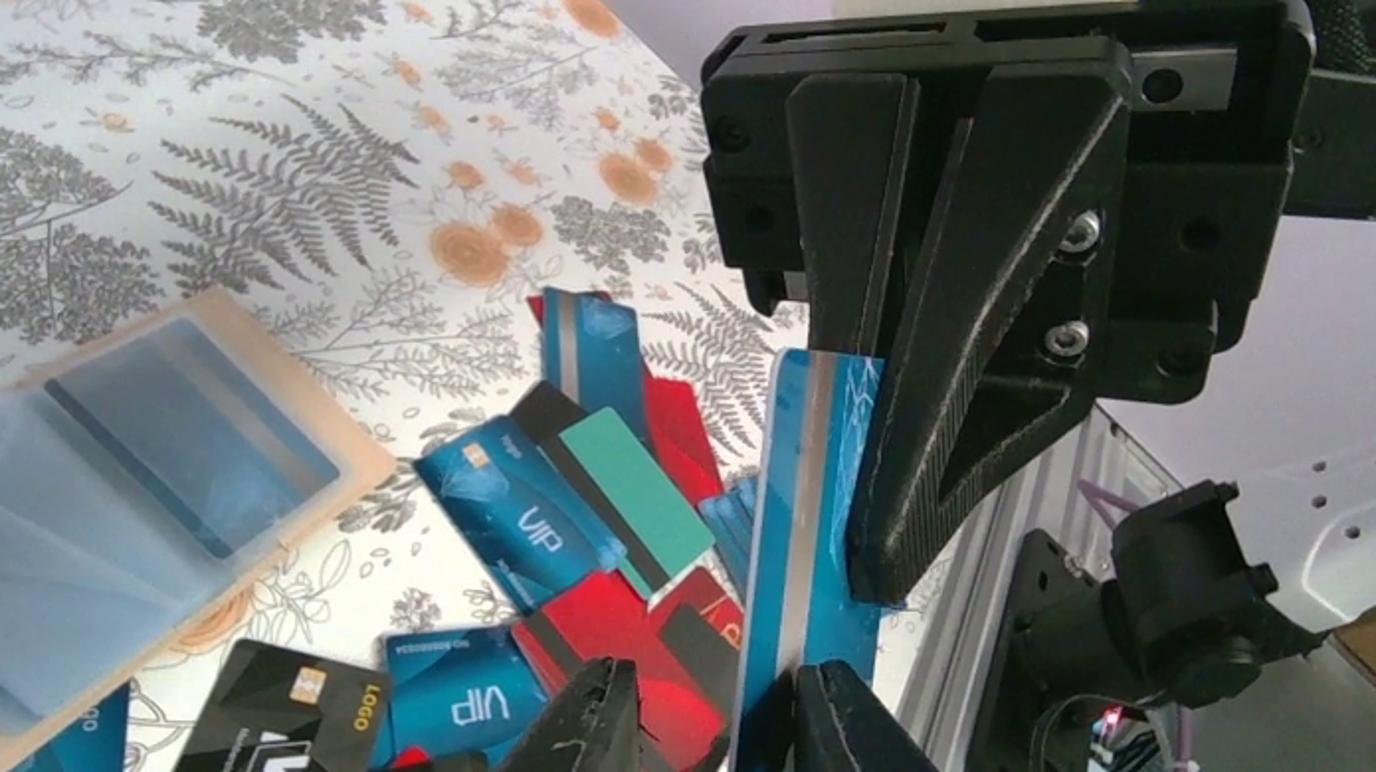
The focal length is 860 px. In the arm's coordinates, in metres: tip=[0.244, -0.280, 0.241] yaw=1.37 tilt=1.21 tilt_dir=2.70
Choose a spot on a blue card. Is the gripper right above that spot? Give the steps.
Blue card: pixel (470, 697)
Going straight down, the gripper lands at: (721, 707)
Error right in the picture ≈ 0.035 m (measured parallel to the ground, though from here the point appears left of the landing spot)
Error up in the picture ≈ 0.083 m
Picture right, in the arm's axes = (cos(yaw), sin(yaw)) = (cos(1.37), sin(1.37)) = (0.199, 0.980)
Picture up, in the arm's axes = (-sin(yaw), cos(yaw)) = (-0.980, 0.199)
Move = error right * picture right + error up * picture up = 0.035 * (0.199, 0.980) + 0.083 * (-0.980, 0.199) = (-0.074, 0.051) m
Target = tip + move = (0.244, -0.280) + (-0.074, 0.051) = (0.170, -0.229) m
Distance to move = sqrt((-0.074)^2 + 0.051^2) = 0.090 m
Lined up (within 0.02 m)? 0.090 >= 0.02, so no
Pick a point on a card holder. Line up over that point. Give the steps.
Card holder: pixel (109, 489)
Going straight down, the gripper lands at: (721, 707)
Error right in the picture ≈ -0.098 m
Error up in the picture ≈ 0.121 m
Picture right, in the arm's axes = (cos(yaw), sin(yaw)) = (cos(1.37), sin(1.37)) = (0.199, 0.980)
Picture up, in the arm's axes = (-sin(yaw), cos(yaw)) = (-0.980, 0.199)
Move = error right * picture right + error up * picture up = -0.098 * (0.199, 0.980) + 0.121 * (-0.980, 0.199) = (-0.138, -0.072) m
Target = tip + move = (0.244, -0.280) + (-0.138, -0.072) = (0.106, -0.352) m
Distance to move = sqrt((-0.138)^2 + (-0.072)^2) = 0.156 m
Lined up before the move (within 0.02 m)? 0.156 >= 0.02, so no
